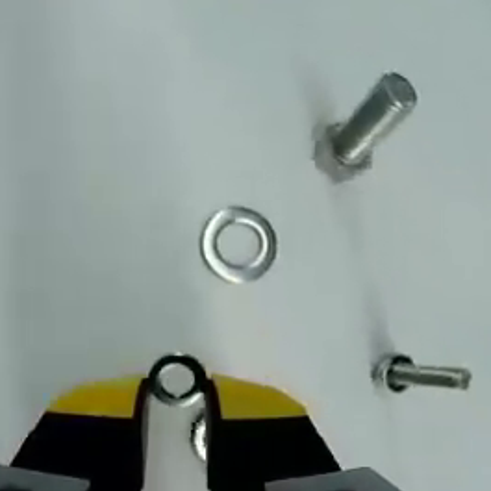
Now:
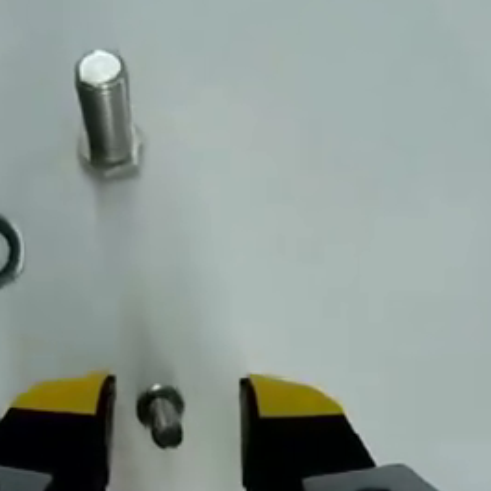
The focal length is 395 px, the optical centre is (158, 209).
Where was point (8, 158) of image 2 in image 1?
[235, 143]
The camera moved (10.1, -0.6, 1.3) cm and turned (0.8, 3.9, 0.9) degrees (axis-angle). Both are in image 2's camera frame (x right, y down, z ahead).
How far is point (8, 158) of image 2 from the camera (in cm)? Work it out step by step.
Match in image 1: (235, 143)
Lens distortion: too large to triangulate
Depth ≈ 18.6 cm
